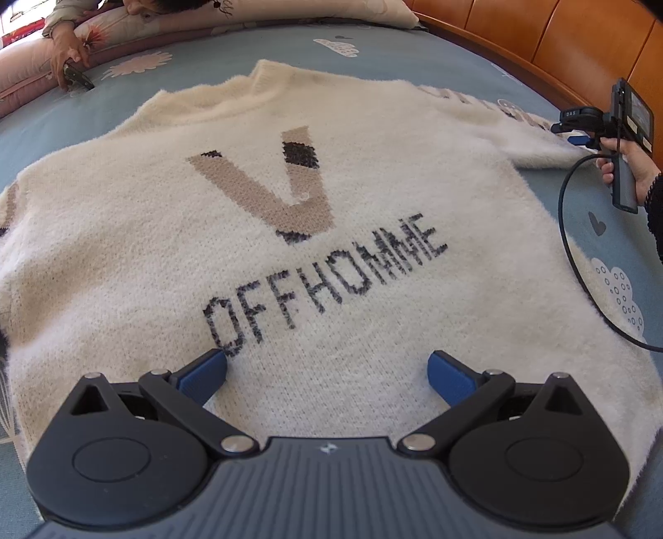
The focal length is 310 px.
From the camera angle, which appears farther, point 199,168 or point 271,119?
point 271,119

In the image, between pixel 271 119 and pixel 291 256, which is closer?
pixel 291 256

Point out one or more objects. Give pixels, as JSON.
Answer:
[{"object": "black cable", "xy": [571, 260]}]

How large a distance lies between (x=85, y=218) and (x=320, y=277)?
0.597 feet

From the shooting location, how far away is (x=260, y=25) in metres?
0.573

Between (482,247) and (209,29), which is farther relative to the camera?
(209,29)

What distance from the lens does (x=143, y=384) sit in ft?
0.267

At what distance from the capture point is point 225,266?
17.1 cm

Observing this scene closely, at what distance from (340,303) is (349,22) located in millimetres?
899

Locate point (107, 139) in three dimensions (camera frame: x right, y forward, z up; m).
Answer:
(-0.223, 0.229, 0.143)

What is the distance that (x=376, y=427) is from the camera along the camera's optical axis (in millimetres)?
133

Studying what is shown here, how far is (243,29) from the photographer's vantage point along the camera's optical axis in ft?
1.830

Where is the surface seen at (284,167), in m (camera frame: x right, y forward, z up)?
(-0.034, 0.227, 0.087)

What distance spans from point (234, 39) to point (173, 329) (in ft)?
2.147

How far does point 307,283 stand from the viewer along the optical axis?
0.566 ft

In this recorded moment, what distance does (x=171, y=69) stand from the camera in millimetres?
376

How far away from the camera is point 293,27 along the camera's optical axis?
0.578 meters

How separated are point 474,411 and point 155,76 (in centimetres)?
56.2
